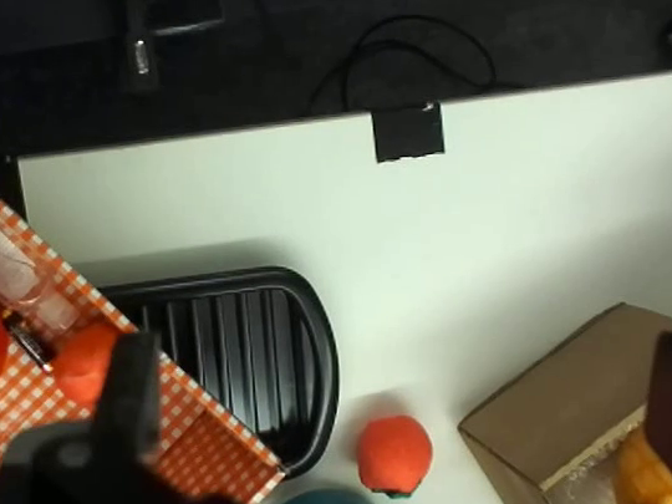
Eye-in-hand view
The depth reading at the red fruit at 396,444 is 63.0 cm.
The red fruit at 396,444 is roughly 5.0 cm across.
